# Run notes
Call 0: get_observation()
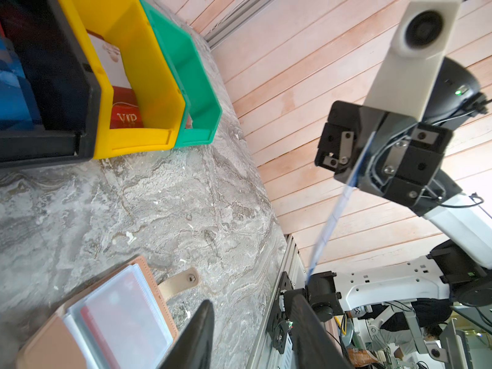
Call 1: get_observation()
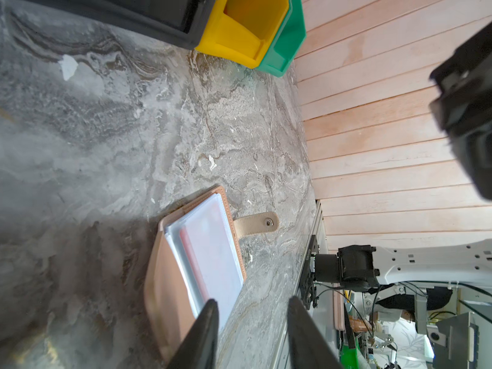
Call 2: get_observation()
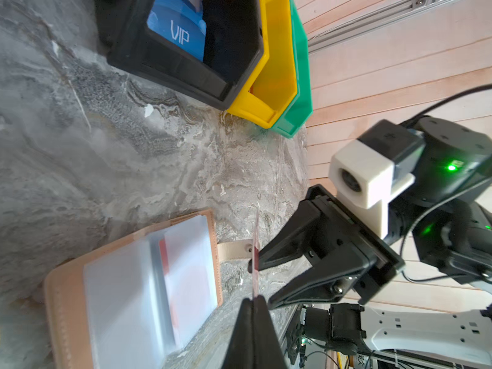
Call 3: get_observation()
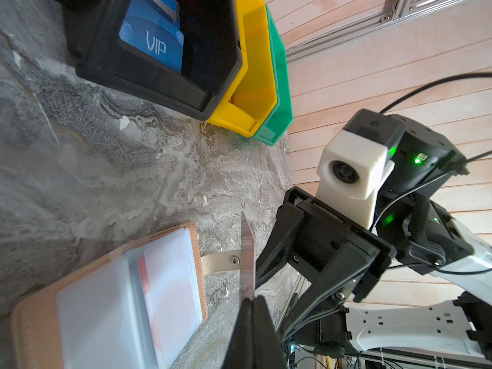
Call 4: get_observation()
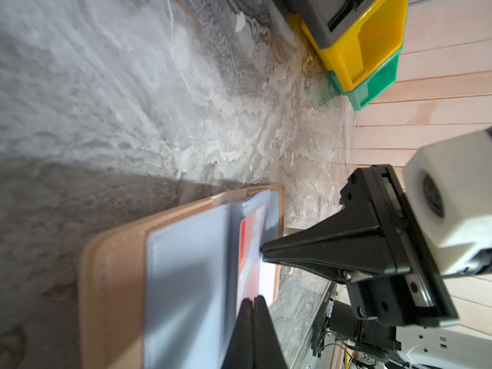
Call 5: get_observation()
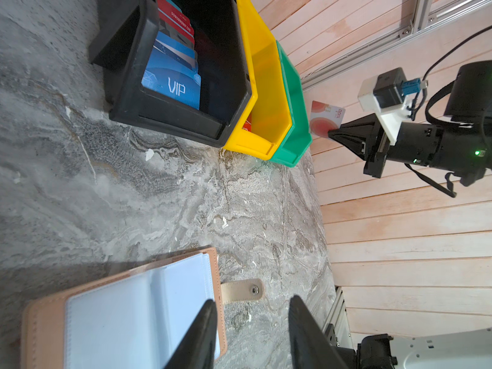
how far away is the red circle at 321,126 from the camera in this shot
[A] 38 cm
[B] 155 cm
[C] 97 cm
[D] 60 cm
A

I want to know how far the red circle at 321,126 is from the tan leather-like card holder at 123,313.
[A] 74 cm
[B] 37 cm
B

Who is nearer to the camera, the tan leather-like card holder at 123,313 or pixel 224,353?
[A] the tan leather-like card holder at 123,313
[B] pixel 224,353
A

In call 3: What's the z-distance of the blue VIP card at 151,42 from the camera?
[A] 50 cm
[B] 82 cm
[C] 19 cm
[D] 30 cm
C

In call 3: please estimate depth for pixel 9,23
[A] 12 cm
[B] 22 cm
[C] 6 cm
A

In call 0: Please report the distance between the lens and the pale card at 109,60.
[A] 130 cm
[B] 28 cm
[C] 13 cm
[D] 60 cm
B

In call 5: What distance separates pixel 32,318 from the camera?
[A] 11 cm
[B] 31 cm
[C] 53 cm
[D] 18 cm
A

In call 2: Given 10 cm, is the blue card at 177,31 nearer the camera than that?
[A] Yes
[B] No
B

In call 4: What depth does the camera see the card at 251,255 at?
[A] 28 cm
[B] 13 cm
B

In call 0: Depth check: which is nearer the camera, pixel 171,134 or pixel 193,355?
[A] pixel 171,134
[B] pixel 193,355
B

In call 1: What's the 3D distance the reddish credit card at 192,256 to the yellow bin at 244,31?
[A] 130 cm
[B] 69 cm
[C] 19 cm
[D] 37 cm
C

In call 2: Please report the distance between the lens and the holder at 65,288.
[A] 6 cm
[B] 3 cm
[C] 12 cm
C

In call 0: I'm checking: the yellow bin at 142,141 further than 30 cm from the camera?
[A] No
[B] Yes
A

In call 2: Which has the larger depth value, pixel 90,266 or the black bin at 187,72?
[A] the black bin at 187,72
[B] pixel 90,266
A

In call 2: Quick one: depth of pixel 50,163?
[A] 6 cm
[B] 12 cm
B

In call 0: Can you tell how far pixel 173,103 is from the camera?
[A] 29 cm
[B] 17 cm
A

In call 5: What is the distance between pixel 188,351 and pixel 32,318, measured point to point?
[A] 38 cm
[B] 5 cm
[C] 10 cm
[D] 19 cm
C

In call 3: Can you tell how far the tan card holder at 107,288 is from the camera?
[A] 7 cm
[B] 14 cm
B

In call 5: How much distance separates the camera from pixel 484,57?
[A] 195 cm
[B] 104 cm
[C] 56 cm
C

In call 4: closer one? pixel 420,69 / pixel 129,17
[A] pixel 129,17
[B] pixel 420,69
A

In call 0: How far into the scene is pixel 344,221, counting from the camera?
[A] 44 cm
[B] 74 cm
B

